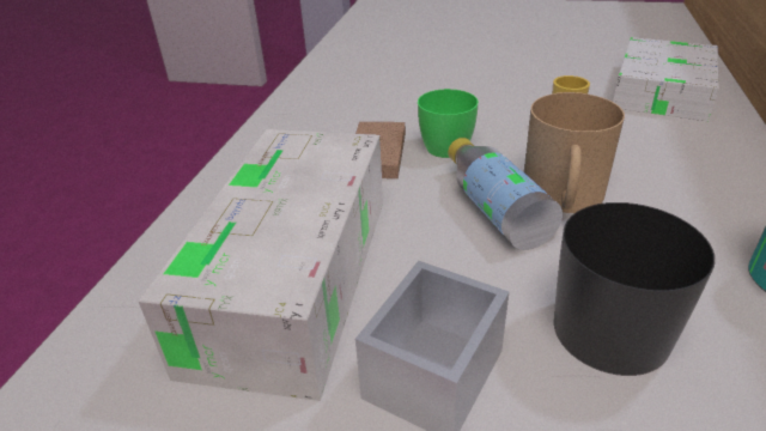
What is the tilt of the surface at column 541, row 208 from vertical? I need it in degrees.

0 deg

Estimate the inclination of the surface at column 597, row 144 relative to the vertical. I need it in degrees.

1 deg

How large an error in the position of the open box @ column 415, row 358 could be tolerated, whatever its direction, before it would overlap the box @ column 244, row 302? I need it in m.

0.029 m

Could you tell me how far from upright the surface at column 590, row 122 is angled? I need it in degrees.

1 deg

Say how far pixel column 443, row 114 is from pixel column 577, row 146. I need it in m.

0.169 m

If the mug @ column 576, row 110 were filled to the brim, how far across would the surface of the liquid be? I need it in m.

0.089 m

